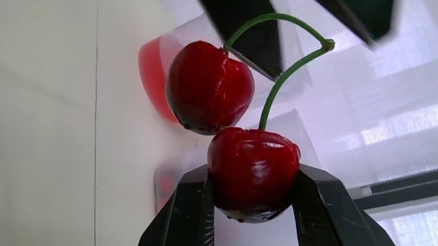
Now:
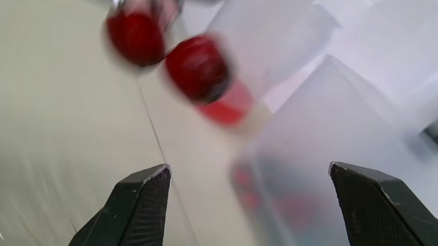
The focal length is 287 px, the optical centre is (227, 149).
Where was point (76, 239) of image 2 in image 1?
on the gripper
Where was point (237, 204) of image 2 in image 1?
[153, 211]
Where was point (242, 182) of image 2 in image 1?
[165, 190]
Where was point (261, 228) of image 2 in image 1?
hidden
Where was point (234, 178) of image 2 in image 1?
[158, 182]
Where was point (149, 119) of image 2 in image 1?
[87, 94]
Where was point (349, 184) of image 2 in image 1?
on the gripper
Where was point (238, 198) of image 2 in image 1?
[155, 205]
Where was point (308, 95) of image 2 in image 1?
hidden
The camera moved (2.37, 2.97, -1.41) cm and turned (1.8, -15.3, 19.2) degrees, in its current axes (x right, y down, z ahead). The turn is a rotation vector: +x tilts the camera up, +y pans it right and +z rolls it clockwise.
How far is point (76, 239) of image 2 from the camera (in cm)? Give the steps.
Match in image 1: it moves with the camera, so can't triangulate
Depth by eye ≈ 6.1 cm
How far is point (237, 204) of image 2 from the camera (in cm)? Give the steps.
Match in image 1: (153, 211)
Lens distortion: small
Without the rotation = (153, 211) rotated by (-1.8, 15.3, -19.2) degrees = (255, 227)
Disparity in y = 227 − 204 = 23 px
Pixels from centre = 227 − 149 = 78 px
Depth = (focal length × move down − pixels from centre × move ahead) ÷ disparity = (287 × 2.97 − 78 × (-1.41)) ÷ 23 = (852.39 − (-109.98)) ÷ 23 = 962.37 ÷ 23 = 41.8 cm
